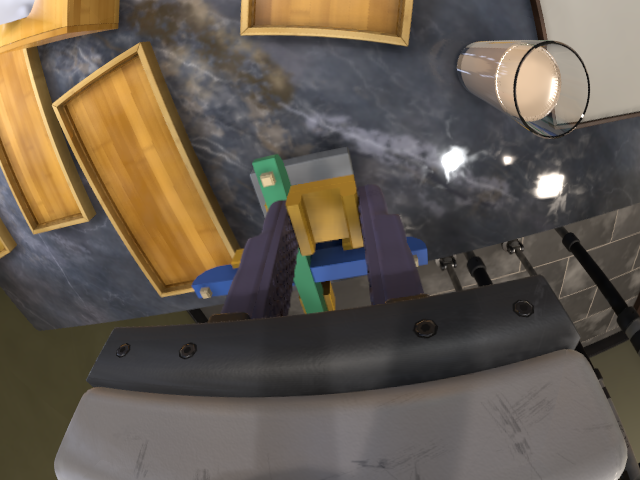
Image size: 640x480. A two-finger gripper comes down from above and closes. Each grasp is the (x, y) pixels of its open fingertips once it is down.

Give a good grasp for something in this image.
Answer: [[503, 122], [520, 30]]

